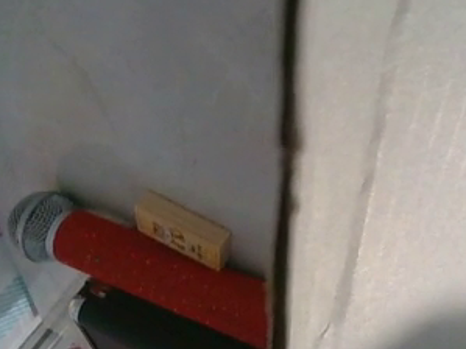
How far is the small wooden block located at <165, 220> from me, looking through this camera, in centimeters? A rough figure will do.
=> 36 cm
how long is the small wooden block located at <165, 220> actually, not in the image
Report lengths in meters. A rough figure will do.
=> 0.06 m
